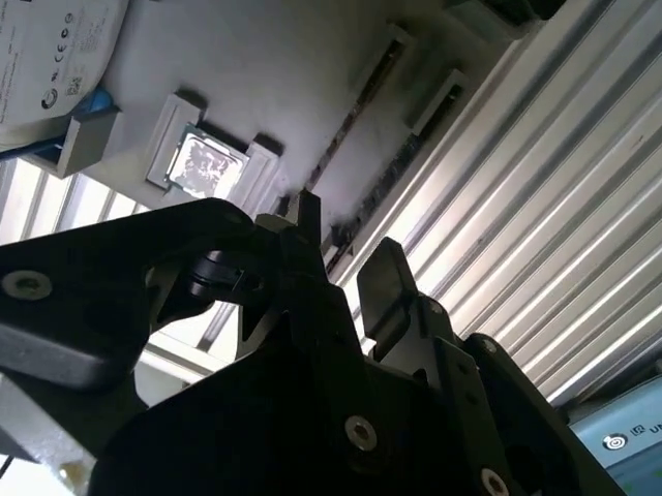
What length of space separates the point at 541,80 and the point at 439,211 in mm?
90

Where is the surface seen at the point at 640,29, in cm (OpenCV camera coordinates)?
(16.0, -11.3, 20.9)

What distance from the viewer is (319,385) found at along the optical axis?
2.66 inches

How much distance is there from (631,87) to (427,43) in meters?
0.12

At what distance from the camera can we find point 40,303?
0.07 metres

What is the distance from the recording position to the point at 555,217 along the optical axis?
25.7 centimetres

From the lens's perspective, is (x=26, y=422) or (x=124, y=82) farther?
(x=124, y=82)

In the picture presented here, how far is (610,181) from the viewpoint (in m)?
0.25

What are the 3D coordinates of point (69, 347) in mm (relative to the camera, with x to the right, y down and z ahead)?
(-40, 15, 62)

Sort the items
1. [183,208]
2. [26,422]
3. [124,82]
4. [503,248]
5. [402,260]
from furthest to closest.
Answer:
[503,248] → [124,82] → [402,260] → [183,208] → [26,422]

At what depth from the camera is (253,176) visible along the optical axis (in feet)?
0.76

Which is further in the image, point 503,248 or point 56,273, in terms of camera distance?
point 503,248

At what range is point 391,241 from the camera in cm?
14.8

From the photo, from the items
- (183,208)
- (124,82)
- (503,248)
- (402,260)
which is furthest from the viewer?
(503,248)

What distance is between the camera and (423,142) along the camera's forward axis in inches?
8.26

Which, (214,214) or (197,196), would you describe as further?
(197,196)

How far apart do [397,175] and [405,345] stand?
142 millimetres

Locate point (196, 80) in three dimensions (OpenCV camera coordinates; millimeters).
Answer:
(-71, -88, 215)

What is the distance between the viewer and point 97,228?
8.5 cm

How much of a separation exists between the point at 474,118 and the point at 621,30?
82mm

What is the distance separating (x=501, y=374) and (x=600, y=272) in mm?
223

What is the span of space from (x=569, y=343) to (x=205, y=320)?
0.27 metres

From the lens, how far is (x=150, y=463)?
5.4 cm
